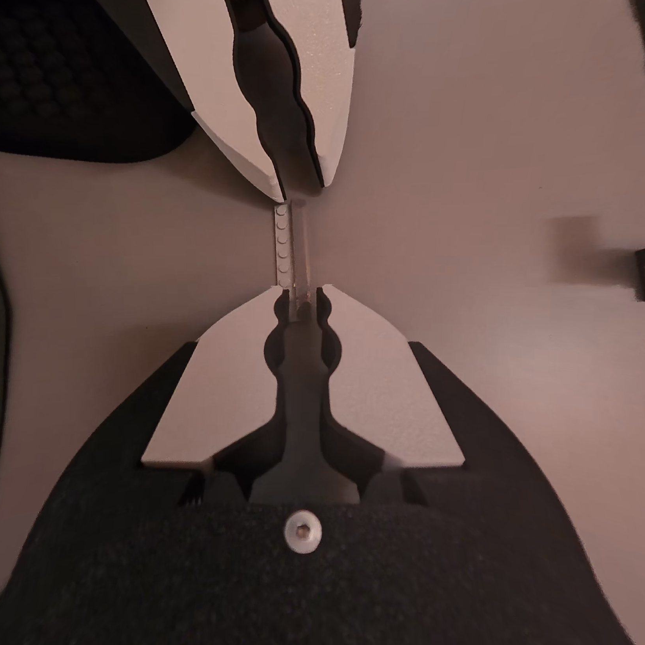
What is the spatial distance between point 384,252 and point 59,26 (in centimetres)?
24.4

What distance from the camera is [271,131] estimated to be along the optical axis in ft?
0.59

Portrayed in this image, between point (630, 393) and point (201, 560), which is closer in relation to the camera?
point (201, 560)

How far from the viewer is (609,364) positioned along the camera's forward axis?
0.497 ft

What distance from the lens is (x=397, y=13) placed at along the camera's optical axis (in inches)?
7.15

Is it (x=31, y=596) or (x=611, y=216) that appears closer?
(x=31, y=596)

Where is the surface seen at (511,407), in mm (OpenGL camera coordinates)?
(85, -38, -152)

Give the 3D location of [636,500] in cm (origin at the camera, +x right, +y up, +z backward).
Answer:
(13.0, -7.4, -14.4)

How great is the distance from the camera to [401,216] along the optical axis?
16.7 cm

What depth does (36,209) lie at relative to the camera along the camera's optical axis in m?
0.19

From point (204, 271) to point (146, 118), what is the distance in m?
0.09

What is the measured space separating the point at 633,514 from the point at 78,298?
29.0 cm

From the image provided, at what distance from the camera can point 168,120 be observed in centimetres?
17.2

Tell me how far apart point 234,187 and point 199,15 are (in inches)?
3.04

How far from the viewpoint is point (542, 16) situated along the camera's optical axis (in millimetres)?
174

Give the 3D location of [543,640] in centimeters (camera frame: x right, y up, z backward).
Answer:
(2.7, -4.0, -4.3)

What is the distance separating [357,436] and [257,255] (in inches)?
5.01

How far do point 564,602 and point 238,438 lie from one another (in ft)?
0.19

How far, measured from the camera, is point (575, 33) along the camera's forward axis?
17.1 centimetres

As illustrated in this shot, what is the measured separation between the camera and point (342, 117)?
13.9 centimetres
